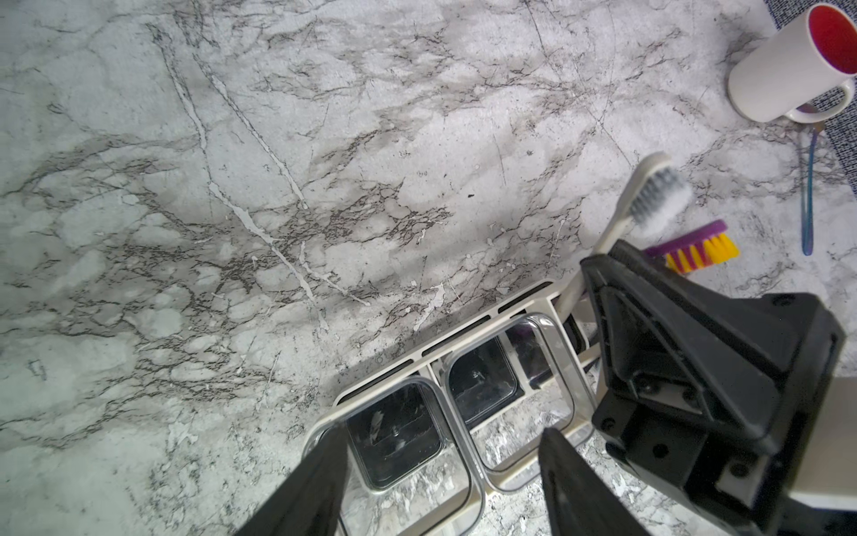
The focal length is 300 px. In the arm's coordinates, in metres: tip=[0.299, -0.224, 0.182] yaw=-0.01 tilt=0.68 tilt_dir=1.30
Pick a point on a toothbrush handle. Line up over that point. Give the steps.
Toothbrush handle: pixel (617, 228)
Spot straight below the gripper: (398, 373)
Gap right in the picture ≈ 0.079 m
Gap up in the picture ≈ 0.074 m
Picture right, in the arm's axes = (cos(yaw), sin(yaw)) = (cos(-0.01), sin(-0.01)) = (1.000, -0.010)
Picture up, in the arm's axes = (-sin(yaw), cos(yaw)) = (0.010, 1.000)
Move = gap right * picture right + gap up * picture up = 0.079 * (1.000, -0.010) + 0.074 * (0.010, 1.000) = (0.080, 0.073) m
Goal = tip + move = (0.299, -0.224) + (0.080, 0.073) = (0.379, -0.151) m
Length of the move = sqrt(0.080^2 + 0.073^2) = 0.108 m
Lined up to begin with (within 0.02 m)? 0.108 >= 0.02, so no
